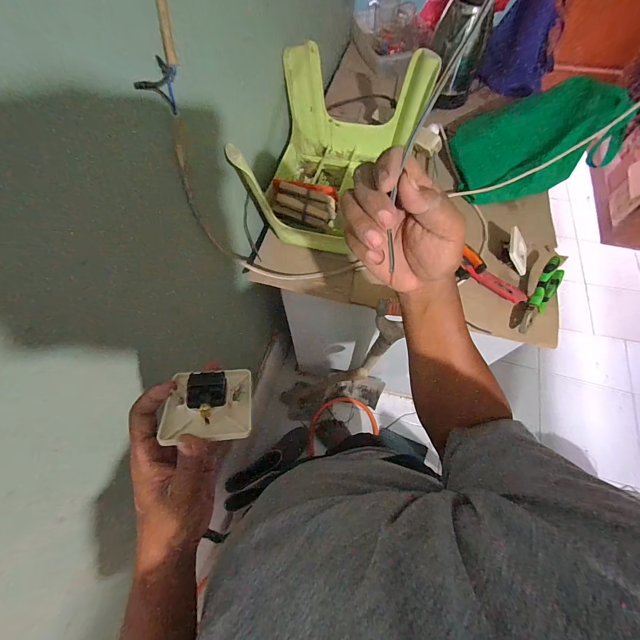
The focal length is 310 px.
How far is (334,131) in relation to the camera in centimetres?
79.6

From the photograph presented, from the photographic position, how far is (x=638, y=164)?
1.612 meters

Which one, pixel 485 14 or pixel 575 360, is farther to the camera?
pixel 575 360

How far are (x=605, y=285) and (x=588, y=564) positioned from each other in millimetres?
2093

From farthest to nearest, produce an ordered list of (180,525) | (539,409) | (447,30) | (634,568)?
(539,409), (447,30), (180,525), (634,568)

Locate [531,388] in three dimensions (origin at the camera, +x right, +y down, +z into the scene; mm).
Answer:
(951, 309, 1400)

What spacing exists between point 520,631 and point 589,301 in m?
1.975

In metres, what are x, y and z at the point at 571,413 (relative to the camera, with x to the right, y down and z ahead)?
(1.075, 0.401, 1.333)

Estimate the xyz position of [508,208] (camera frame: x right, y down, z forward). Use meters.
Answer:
(0.464, -0.275, 0.767)

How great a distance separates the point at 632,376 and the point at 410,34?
177.2cm

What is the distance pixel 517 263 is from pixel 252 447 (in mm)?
1083

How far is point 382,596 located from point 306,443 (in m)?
1.216

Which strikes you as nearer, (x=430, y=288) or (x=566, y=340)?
(x=430, y=288)

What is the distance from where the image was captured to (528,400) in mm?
1392

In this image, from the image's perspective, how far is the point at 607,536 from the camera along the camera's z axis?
168 mm

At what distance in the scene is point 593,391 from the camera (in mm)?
1291

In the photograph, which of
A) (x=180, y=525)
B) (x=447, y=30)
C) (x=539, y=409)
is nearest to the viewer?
(x=180, y=525)

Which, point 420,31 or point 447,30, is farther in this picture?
point 420,31

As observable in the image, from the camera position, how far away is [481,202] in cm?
75.2

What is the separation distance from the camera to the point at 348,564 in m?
0.212

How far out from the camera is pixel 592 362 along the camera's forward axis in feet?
5.074

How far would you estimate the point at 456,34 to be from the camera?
78.1cm

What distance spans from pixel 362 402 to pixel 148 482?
3.838 feet
